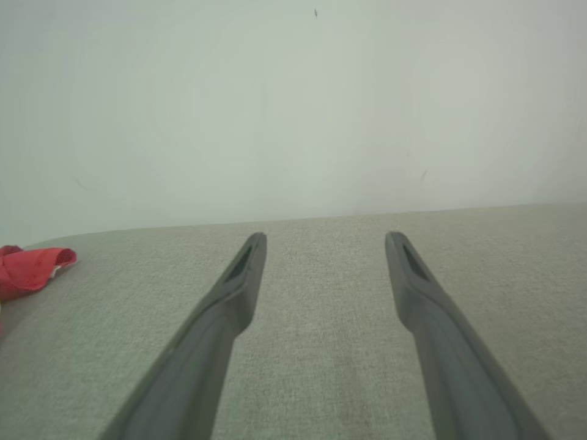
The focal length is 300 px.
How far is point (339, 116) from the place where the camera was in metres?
0.471

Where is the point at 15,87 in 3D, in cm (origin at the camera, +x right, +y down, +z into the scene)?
(-40.9, -19.5, 46.2)

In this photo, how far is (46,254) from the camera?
11.68 inches

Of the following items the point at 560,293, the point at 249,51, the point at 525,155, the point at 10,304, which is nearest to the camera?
the point at 560,293

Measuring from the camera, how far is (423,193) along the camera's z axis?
1.712 feet

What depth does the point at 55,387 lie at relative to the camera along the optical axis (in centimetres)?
18.2

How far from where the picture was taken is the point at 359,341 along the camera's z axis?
0.185 meters

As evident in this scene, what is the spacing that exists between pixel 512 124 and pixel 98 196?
717 millimetres

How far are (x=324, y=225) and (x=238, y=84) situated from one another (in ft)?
0.858

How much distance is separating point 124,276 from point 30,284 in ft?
0.269

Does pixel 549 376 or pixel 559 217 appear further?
pixel 559 217

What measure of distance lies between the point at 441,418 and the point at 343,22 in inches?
19.12

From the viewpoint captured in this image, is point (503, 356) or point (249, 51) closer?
point (503, 356)

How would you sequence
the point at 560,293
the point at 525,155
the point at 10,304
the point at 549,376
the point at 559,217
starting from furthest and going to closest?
1. the point at 525,155
2. the point at 559,217
3. the point at 10,304
4. the point at 560,293
5. the point at 549,376

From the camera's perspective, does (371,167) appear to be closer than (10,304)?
No

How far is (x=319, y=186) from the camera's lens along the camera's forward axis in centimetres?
51.8

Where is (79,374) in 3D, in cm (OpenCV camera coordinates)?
(-13.4, 9.8, 18.9)

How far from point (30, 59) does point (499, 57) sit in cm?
69.4

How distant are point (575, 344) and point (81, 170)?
65.1 cm

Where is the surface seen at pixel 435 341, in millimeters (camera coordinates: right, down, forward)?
(34, 29, 65)

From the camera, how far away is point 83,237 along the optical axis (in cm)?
38.7

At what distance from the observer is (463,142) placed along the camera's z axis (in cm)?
48.3

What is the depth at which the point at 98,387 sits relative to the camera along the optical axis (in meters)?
0.179
